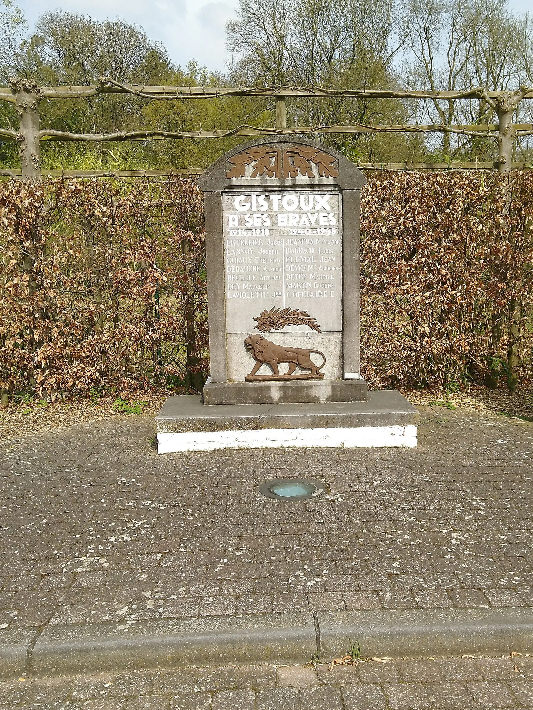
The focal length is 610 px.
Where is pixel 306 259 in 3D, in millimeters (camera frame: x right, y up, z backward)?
(405, 964, -6157)

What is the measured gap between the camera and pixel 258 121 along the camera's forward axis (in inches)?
988

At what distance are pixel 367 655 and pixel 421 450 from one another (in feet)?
9.56

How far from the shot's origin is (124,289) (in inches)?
297

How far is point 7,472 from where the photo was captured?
214 inches

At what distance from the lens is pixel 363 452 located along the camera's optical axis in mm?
5633

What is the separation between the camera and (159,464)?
5.50m

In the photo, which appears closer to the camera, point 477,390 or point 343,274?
point 343,274

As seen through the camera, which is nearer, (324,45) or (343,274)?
(343,274)

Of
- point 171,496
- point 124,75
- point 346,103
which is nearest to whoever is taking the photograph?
point 171,496

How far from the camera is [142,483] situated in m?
5.02

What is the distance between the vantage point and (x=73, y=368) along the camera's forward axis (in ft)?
24.8

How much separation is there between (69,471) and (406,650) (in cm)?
345

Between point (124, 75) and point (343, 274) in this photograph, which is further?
point (124, 75)

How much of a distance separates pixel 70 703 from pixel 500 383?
22.0 feet

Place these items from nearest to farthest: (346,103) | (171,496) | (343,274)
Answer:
(171,496), (343,274), (346,103)

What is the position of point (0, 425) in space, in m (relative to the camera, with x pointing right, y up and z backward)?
(-2.96, -0.79, -6.94)

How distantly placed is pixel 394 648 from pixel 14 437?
4.84 metres

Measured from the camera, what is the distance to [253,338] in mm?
6194

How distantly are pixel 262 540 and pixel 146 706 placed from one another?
1.36 meters

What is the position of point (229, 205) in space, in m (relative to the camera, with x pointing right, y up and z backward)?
(-0.36, 1.49, -6.11)

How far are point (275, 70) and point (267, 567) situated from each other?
2554cm

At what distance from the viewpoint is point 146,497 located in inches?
186
